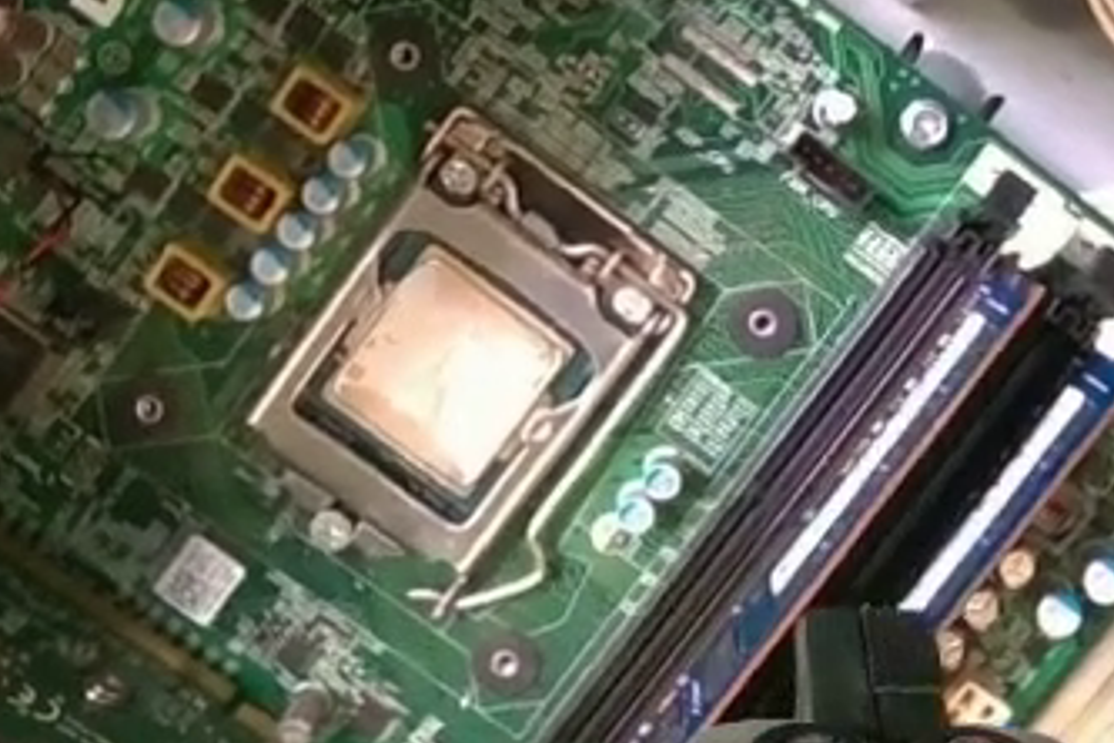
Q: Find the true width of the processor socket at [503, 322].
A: Probably around 5.0 cm.
